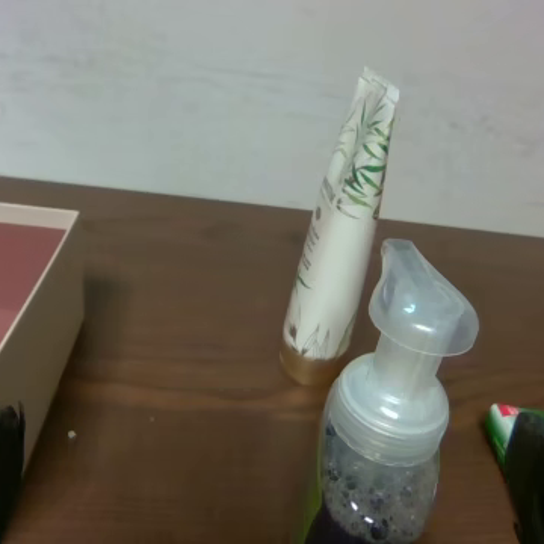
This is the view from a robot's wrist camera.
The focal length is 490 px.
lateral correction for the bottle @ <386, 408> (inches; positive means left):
-1.6
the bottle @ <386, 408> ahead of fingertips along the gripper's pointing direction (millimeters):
60
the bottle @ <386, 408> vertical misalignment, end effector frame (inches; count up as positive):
-1.6
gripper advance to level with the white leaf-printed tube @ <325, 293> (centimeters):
20.8
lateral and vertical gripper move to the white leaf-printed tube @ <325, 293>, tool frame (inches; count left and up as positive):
(-1.5, -2.9)
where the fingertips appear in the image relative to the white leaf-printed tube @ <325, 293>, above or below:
below
